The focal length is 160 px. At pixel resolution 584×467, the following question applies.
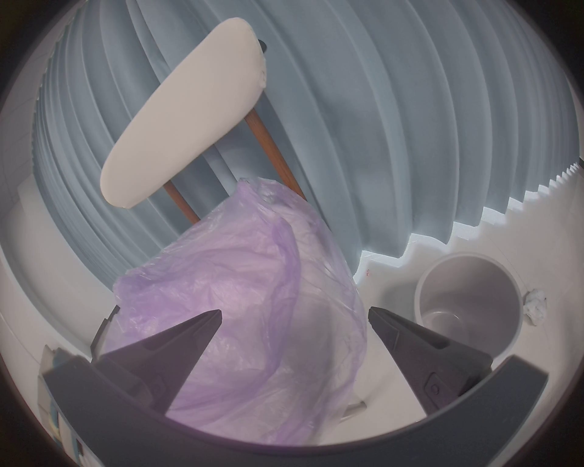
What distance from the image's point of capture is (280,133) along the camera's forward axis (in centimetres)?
30.9

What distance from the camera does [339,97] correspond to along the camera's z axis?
297 mm

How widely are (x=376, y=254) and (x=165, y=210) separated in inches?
33.02

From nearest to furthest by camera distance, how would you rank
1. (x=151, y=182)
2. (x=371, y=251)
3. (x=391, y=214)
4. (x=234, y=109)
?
(x=234, y=109) → (x=151, y=182) → (x=391, y=214) → (x=371, y=251)

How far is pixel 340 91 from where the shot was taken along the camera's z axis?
0.932 ft

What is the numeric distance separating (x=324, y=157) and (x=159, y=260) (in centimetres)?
44.9

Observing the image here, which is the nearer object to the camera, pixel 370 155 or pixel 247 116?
pixel 247 116

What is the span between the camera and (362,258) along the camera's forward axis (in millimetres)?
626

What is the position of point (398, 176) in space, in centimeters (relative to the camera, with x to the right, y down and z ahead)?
(27.4, -14.8, 34.6)

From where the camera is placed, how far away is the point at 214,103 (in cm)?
19.8

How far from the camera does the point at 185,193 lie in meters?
0.45

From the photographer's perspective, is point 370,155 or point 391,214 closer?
point 370,155

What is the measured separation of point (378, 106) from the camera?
10.21 inches

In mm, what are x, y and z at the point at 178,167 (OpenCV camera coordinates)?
(-270, -157, 307)

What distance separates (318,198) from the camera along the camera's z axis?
0.39 meters

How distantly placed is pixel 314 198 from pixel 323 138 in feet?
0.56

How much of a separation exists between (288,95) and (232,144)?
0.18m

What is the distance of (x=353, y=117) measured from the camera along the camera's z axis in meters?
0.32

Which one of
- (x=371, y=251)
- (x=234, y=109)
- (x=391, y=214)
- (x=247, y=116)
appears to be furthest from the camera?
(x=371, y=251)

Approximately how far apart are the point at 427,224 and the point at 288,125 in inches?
23.04

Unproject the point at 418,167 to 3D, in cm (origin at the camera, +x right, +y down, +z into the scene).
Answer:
(39.9, -20.9, 38.8)

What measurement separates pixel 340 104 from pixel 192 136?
1.130ft

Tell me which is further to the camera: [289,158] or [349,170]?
[349,170]
